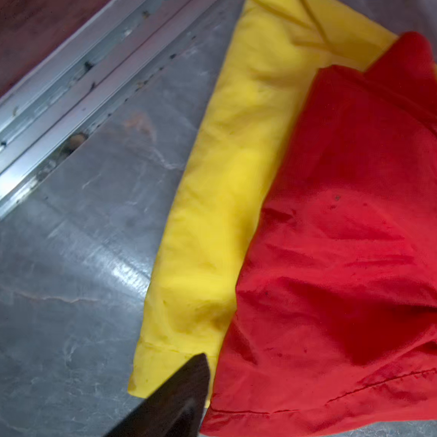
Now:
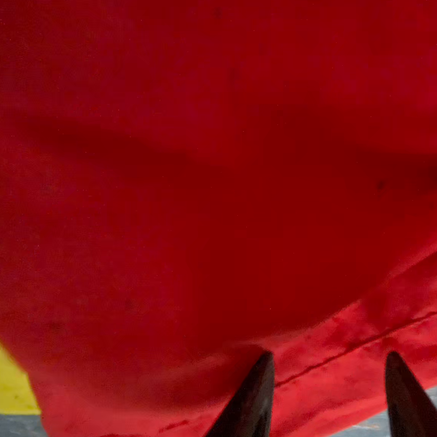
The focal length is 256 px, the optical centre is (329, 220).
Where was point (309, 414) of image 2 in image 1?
[335, 422]
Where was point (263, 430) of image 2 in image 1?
on the gripper
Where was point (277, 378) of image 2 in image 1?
[325, 398]
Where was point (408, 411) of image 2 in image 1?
on the gripper
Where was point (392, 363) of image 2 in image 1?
on the gripper
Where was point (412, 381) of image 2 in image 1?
on the gripper
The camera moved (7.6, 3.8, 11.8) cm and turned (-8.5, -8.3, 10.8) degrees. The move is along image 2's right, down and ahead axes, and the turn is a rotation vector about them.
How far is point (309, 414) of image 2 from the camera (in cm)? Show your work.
In image 1: (335, 422)
Lens distortion: small, but non-square pixels can throw off triangulation
Depth: about 12.1 cm
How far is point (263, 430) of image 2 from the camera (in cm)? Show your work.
In image 1: it moves with the camera, so can't triangulate
Depth: about 8.2 cm
